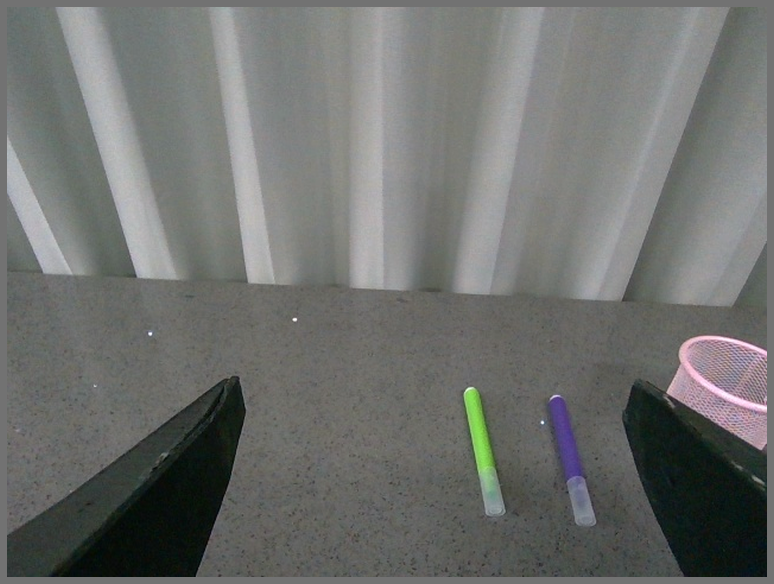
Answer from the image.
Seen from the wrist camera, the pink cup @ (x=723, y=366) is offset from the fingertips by 29.6 centimeters right.
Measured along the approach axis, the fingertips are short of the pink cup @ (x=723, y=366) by 25.9 centimeters.
